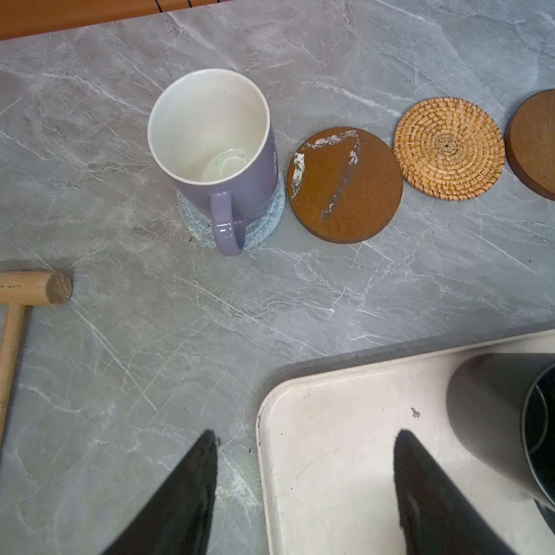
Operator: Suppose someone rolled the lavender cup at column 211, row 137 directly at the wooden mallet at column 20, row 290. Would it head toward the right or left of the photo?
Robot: left
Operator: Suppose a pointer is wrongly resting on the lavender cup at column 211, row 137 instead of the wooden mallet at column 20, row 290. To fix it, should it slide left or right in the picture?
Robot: left
